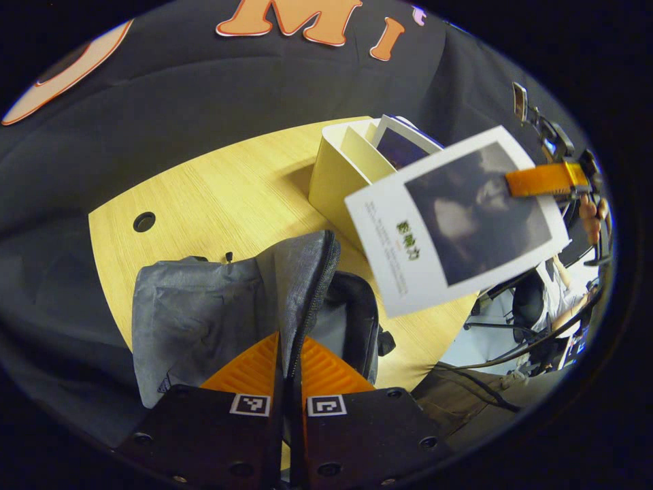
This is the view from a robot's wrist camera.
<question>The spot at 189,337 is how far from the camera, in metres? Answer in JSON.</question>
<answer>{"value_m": 0.241}</answer>
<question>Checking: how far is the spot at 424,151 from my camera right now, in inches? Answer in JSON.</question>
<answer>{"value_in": 13.6}</answer>
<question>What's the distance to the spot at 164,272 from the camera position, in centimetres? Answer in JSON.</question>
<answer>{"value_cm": 27.2}</answer>
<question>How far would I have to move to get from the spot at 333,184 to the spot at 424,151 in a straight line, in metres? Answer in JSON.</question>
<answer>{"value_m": 0.195}</answer>
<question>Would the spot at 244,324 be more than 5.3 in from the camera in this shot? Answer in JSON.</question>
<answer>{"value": true}</answer>
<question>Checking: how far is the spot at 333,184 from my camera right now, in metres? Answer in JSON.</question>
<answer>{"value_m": 0.395}</answer>
